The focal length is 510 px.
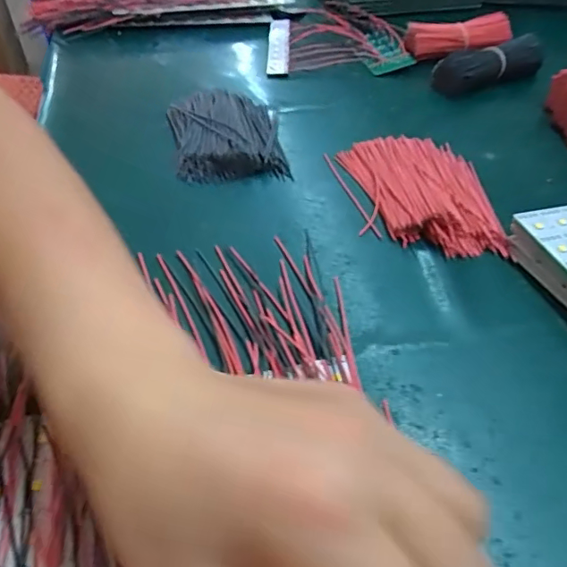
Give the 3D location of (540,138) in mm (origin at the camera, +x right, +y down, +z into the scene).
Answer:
(235, -133, 467)

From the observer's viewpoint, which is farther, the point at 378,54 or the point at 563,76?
the point at 378,54

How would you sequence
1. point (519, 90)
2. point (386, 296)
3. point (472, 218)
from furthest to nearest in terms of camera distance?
point (519, 90) → point (472, 218) → point (386, 296)

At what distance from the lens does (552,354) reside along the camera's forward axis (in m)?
0.29

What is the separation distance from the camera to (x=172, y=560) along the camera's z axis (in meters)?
0.14

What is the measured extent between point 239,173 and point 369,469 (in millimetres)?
332

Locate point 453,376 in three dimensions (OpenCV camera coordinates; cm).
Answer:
(9.6, 5.2, 28.8)

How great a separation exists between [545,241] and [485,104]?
23.9 cm

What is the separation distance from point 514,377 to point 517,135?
0.28 m

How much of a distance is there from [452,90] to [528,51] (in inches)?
3.72

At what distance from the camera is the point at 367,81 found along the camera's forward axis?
55.5 centimetres

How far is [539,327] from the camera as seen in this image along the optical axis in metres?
0.31

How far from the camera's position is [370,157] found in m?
0.43

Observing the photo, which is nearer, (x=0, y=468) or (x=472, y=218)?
(x=0, y=468)

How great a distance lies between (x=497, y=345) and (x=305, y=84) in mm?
377

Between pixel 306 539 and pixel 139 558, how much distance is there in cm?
5.4

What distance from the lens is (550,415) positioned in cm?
26.9

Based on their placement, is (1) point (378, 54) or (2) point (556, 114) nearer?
(2) point (556, 114)

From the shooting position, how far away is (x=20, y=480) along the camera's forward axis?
24.2 centimetres

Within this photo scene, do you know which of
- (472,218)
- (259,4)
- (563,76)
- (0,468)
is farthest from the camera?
(259,4)

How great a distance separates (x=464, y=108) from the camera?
50.9cm

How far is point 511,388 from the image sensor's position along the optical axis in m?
0.28

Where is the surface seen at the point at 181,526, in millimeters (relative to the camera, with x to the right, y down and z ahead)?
(-26, 62, 132)
